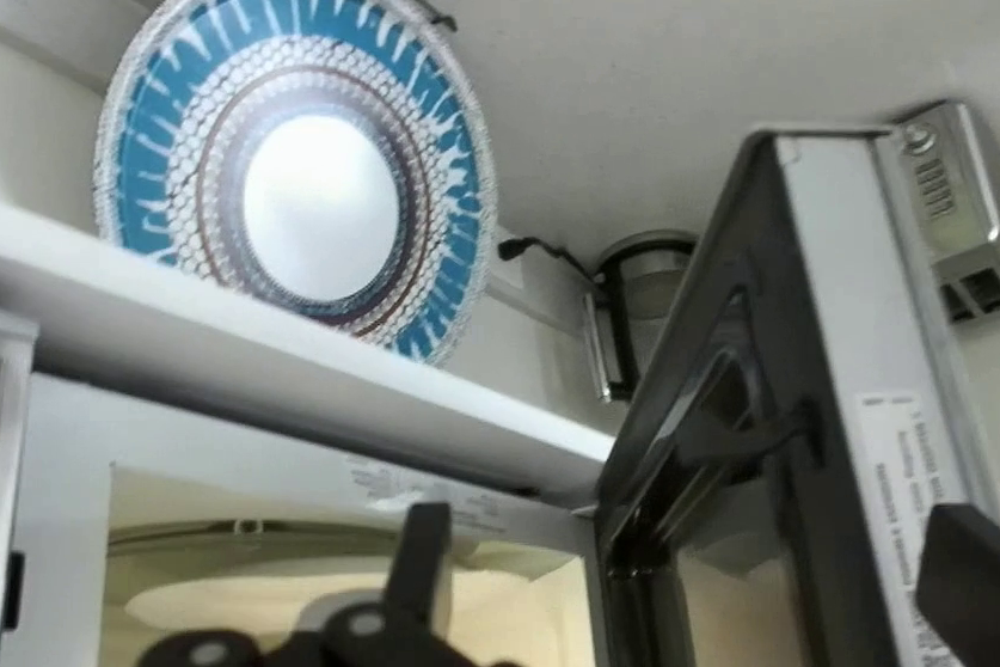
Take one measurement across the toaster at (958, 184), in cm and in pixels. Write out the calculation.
Real span ~ 26.5 cm
Endpoints: (933, 102), (999, 315)
Apparent span = sqrt((999 - 933)**2 + (315 - 102)**2) = 223 px
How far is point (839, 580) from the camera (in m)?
0.20
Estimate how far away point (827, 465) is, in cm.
20.7
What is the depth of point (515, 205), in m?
1.16
